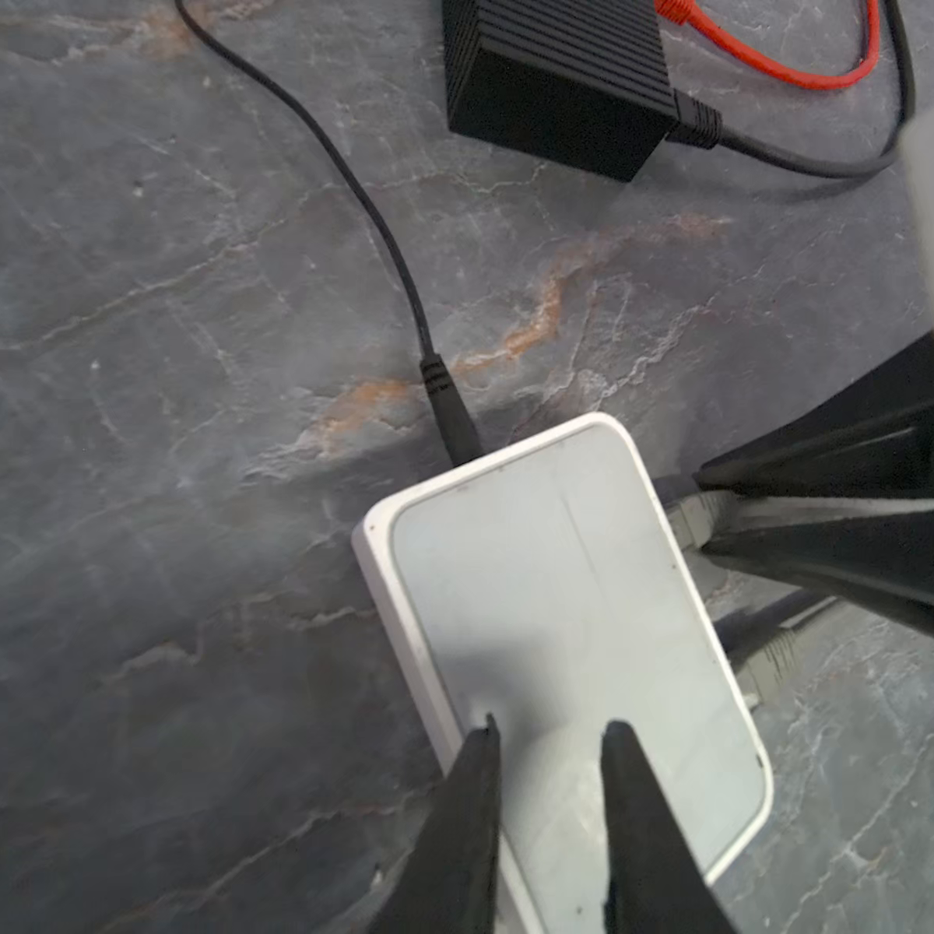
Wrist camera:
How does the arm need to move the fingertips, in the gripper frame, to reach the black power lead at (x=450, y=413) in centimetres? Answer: left: 2.1, up: 3.8, forward: 6.1
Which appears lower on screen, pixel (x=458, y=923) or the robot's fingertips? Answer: pixel (x=458, y=923)
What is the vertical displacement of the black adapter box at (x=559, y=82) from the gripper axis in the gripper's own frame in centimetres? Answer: up: 11.0
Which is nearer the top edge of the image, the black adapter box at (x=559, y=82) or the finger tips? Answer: the black adapter box at (x=559, y=82)
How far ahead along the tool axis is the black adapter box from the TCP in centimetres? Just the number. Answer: 11.6
